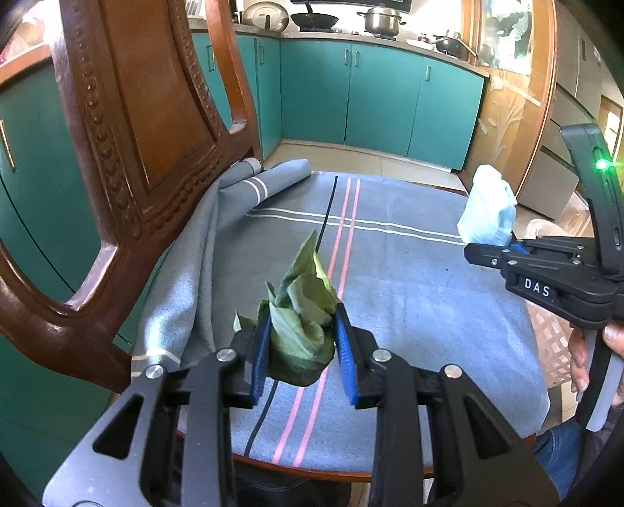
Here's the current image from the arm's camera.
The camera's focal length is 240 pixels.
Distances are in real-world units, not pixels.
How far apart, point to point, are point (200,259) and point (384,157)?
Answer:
61 inches
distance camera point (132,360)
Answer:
5 inches
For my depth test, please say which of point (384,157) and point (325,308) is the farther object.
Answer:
point (384,157)
